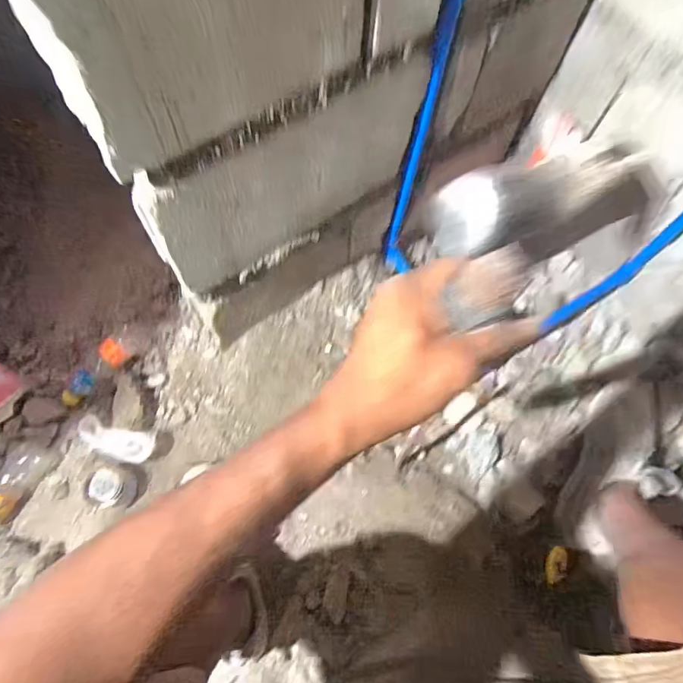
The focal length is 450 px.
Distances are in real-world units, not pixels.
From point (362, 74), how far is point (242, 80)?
0.154 m

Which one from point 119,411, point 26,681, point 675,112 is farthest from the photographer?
point 119,411

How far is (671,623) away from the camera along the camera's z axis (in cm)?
48.6

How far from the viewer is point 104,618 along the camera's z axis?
0.201 meters

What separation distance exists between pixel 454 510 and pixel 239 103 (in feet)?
2.106

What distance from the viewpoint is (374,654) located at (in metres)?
0.657

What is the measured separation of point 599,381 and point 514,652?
0.488m

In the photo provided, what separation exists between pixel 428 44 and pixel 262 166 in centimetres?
23.6

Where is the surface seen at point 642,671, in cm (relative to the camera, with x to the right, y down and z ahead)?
(26.4, 29.1, 39.8)

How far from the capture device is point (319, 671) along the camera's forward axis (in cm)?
65.9

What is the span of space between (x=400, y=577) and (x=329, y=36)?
28.24 inches

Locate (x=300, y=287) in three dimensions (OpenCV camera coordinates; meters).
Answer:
(-0.075, -0.093, 0.802)

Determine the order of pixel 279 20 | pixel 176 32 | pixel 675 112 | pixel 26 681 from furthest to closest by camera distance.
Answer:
pixel 675 112
pixel 279 20
pixel 176 32
pixel 26 681

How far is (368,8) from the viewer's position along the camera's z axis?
1.477 feet

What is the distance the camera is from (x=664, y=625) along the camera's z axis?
19.25 inches

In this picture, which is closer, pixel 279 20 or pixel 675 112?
pixel 279 20

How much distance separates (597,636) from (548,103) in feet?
2.877

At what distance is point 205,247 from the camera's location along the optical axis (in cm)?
55.3

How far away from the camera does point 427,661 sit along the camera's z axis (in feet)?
2.114

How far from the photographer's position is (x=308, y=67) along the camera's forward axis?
1.493 feet

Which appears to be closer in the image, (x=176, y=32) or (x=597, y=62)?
(x=176, y=32)

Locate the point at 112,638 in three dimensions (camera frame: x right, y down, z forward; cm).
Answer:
(-10.7, 13.9, 20.0)

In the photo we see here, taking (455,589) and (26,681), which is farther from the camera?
(455,589)
